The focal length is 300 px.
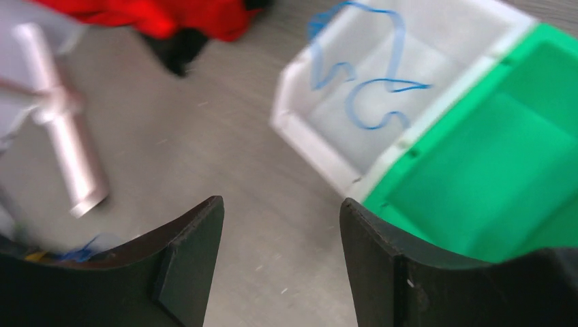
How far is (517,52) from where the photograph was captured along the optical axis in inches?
7.92

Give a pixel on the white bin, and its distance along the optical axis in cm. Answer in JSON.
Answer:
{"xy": [422, 41], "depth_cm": 29.9}

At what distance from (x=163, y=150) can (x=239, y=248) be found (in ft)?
0.54

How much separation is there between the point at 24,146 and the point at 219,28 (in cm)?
39.4

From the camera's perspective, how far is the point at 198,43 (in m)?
0.39

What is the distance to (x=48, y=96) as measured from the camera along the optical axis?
41.4 cm

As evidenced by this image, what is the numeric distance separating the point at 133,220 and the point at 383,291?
1.190ft

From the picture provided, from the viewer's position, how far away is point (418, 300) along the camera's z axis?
0.06 metres

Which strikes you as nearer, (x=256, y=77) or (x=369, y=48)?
(x=369, y=48)

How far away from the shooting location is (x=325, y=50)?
0.834 feet

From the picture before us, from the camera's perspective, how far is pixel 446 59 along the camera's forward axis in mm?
288

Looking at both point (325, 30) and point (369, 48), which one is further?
point (369, 48)

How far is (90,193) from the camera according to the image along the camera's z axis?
37.3cm

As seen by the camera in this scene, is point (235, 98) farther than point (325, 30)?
Yes

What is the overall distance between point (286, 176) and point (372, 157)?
9.1cm

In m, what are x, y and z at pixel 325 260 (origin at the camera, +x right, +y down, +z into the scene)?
(0.039, 0.091, 0.288)

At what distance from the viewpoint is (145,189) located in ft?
1.23

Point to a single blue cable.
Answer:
(367,82)

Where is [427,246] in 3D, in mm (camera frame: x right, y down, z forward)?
(40, 23, 83)
